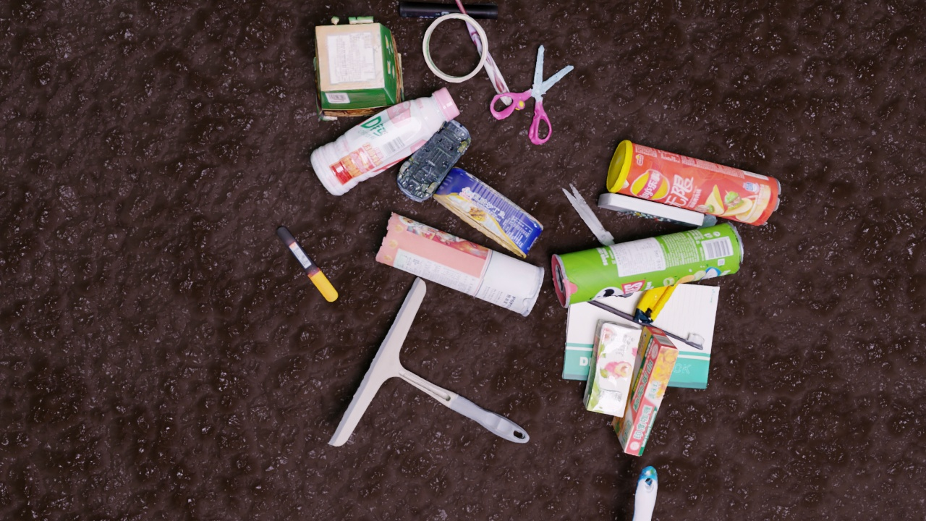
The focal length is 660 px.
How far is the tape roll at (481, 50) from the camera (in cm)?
87.4
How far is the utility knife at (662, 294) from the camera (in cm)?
91.3
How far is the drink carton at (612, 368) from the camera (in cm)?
90.4
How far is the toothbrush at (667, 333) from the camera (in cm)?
91.7
